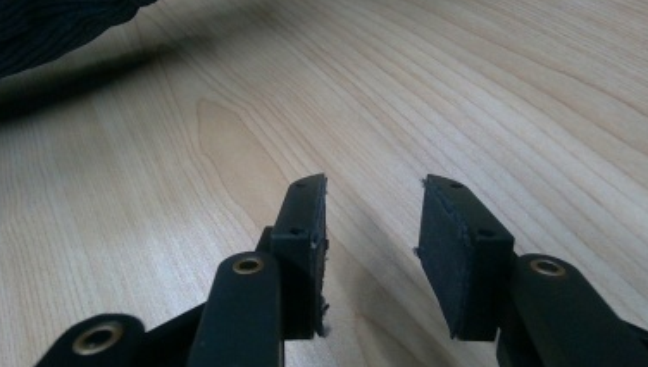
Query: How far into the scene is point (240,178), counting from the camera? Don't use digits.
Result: one hundred sixty-one millimetres
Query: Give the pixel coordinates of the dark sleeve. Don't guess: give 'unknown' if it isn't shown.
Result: (50,18)
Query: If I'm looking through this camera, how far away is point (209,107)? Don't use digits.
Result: one hundred eighty-eight millimetres
